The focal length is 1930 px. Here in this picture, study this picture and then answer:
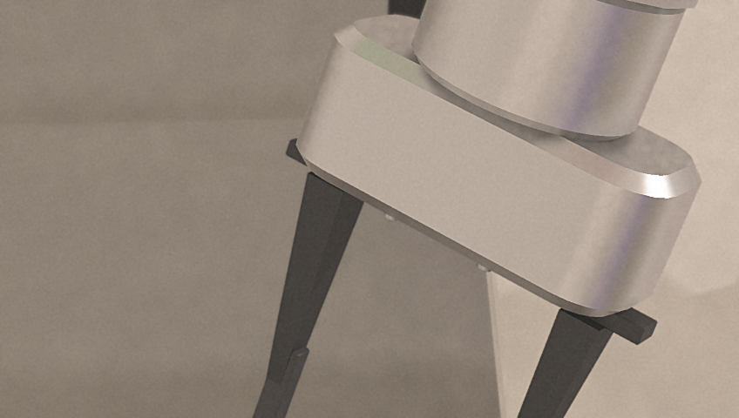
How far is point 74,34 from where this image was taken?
215.7 cm

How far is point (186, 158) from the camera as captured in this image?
6.714 feet

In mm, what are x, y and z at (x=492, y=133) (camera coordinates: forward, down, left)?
(565, -22, -36)

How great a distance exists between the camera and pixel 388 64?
579mm

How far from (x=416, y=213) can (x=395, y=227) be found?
1.41 metres

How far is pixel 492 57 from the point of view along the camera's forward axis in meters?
0.55

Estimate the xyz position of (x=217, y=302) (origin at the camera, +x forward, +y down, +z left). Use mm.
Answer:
(1929, 94, 152)

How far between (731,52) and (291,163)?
95.0cm

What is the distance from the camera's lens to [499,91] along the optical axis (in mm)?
553

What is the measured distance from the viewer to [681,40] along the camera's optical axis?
114.8cm

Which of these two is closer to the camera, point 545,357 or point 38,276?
point 545,357

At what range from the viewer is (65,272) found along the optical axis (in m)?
1.95

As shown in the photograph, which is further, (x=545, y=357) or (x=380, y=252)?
(x=380, y=252)

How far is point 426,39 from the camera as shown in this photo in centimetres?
57.0

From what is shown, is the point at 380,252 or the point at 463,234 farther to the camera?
the point at 380,252

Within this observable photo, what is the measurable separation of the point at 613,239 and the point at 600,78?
4.7 cm

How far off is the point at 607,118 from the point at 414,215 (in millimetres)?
66

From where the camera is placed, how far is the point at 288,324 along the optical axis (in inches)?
25.09

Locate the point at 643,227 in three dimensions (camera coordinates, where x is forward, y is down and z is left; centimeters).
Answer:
(55.7, 0.5, -7.9)

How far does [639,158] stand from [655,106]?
21.96 inches

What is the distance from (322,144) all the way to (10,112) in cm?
153.9
